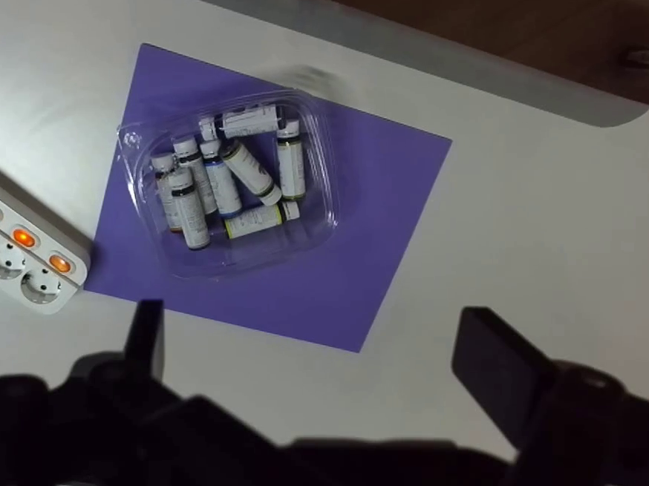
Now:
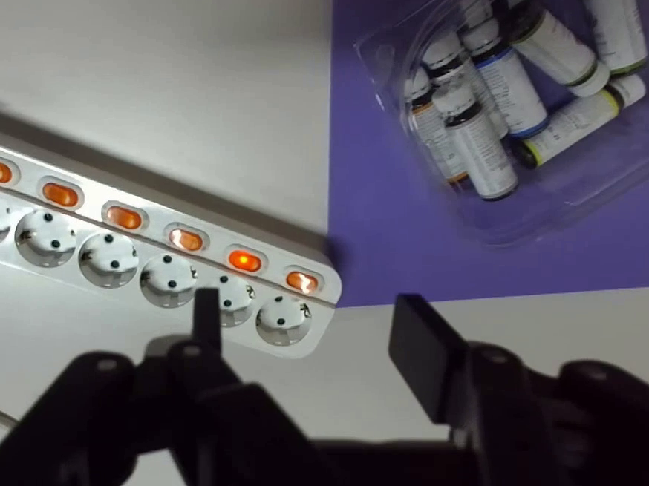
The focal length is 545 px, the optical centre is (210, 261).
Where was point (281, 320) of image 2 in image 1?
[43, 286]
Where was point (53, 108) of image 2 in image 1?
out of view
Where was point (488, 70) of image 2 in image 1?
[210, 169]
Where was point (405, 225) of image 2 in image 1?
[147, 250]
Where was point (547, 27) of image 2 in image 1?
[240, 156]
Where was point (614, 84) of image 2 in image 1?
[283, 203]
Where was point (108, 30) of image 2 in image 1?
out of view
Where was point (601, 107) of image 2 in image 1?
[271, 214]
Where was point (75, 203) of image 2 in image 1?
out of view
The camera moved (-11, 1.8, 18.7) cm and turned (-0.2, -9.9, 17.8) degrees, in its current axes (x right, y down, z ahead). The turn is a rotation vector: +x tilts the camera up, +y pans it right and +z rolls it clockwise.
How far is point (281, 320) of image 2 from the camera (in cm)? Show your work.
Match in image 1: (43, 286)
Lens distortion: small
Corrected for the turn = (43, 286) rotated by (0.2, 9.9, -17.8) degrees = (155, 317)
Parallax in x = 155 - 281 = -126 px
Pixels from centre = 155 - 210 = -55 px
Depth = (focal length * move right - pixels from centre * move ahead) / parallax = (545 * (-11) - (-55) * 18.7) / (-126) = (-5995 - (-1028.5)) / (-126) = -4966.5 / (-126) = 39.4 cm
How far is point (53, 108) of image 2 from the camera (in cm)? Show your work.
Match in image 1: out of view, so can't triangulate
Depth by eye ~ 35.7 cm
